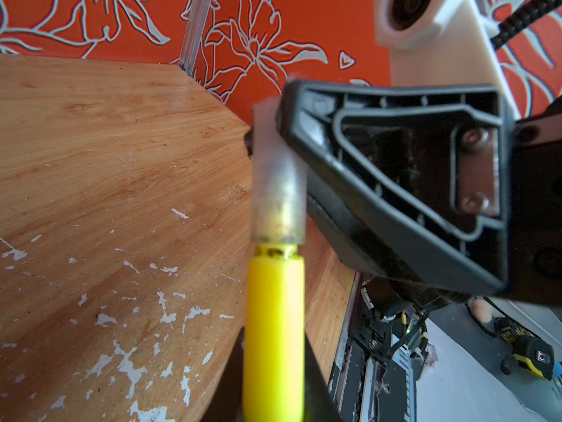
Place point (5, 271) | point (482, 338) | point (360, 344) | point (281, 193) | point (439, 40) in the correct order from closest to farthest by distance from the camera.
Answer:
point (281, 193)
point (439, 40)
point (5, 271)
point (360, 344)
point (482, 338)

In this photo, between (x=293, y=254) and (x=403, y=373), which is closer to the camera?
(x=293, y=254)

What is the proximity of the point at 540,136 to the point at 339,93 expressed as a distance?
2.98 inches

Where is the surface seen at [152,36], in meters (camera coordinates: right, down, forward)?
(-0.348, -0.441, 0.606)

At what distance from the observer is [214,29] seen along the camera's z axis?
68.1cm

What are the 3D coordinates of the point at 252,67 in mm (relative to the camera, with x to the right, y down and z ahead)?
(-86, -395, 682)

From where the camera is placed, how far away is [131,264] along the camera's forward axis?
0.272 metres

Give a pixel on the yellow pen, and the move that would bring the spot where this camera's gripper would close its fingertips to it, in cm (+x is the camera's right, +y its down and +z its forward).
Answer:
(274, 329), offset (0.5, -2.1, -3.8)

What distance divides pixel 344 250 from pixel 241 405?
60 mm

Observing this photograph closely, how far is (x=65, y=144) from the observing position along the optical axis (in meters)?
0.323

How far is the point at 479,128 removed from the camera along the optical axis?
0.276 ft

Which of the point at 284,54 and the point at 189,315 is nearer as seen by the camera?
the point at 189,315

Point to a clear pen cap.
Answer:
[278,190]

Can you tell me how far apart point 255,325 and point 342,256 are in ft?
0.189

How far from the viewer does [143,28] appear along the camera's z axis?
57.2cm

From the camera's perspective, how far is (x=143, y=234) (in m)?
0.301

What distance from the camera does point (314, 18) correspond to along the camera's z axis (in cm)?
57.6

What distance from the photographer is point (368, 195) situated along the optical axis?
2.58 inches

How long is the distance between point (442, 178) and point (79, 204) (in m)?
0.366
